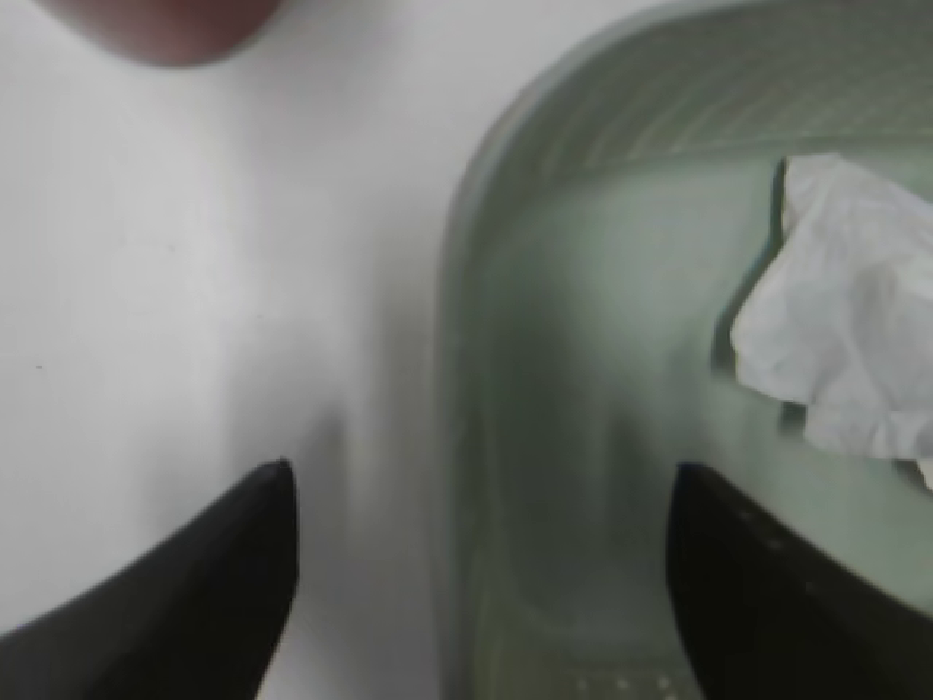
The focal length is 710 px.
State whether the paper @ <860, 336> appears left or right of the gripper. right
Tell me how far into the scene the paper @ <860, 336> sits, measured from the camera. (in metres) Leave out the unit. 0.147
